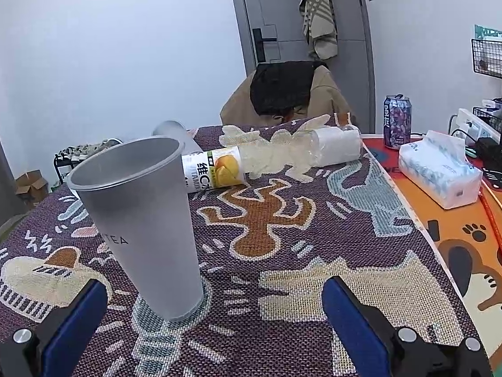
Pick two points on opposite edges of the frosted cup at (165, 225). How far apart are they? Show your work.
Actual span ≈ 13.6 cm
Edge pixels: (113, 146), (201, 279)
Apparent span = √((201 − 113)² + (279 − 146)²) = 159 px
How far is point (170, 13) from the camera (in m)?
1.526
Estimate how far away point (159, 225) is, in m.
0.174
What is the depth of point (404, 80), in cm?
108.5
